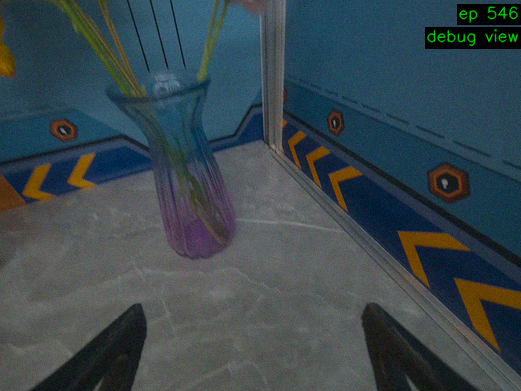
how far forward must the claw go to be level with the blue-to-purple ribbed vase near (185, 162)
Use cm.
18.0 cm
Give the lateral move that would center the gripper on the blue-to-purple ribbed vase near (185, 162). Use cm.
left: 7.6 cm
